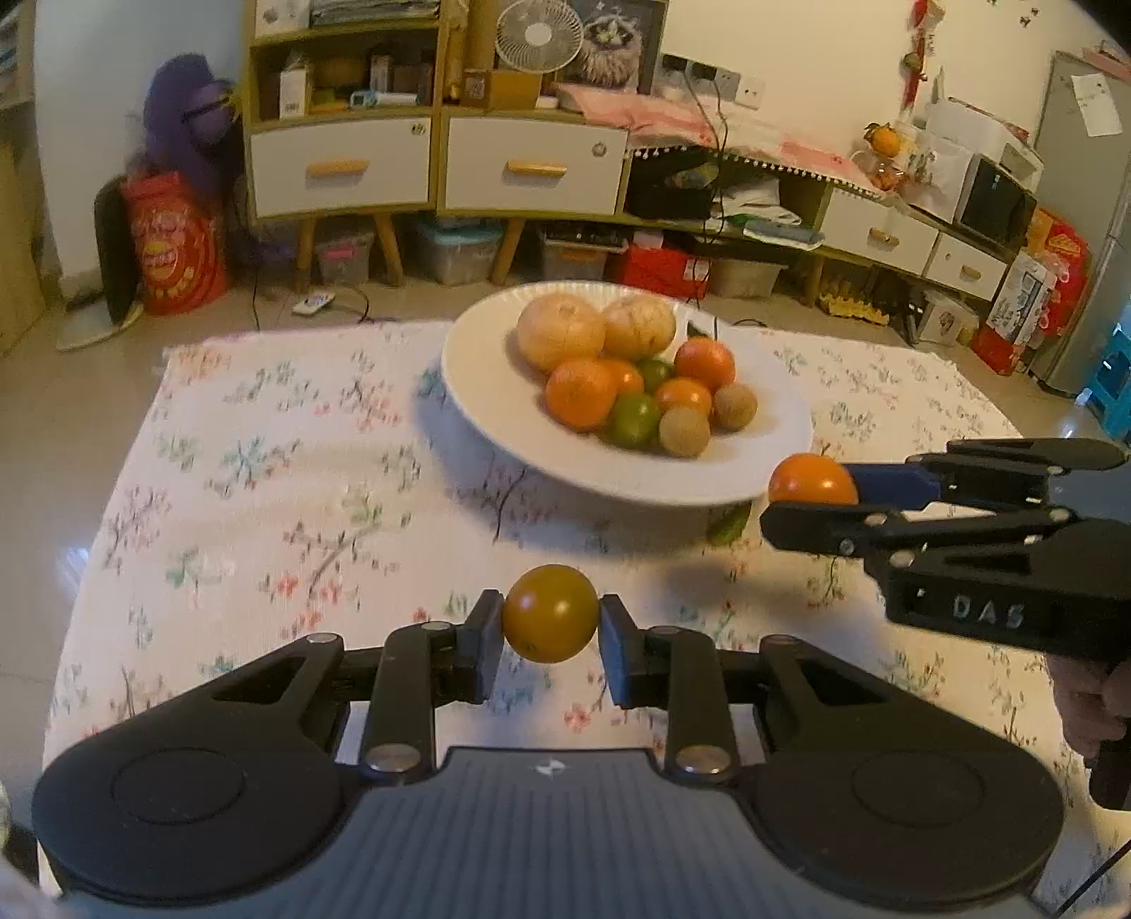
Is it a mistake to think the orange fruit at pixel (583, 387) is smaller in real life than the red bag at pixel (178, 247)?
no
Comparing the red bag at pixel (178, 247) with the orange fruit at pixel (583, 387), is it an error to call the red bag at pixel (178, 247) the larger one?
no
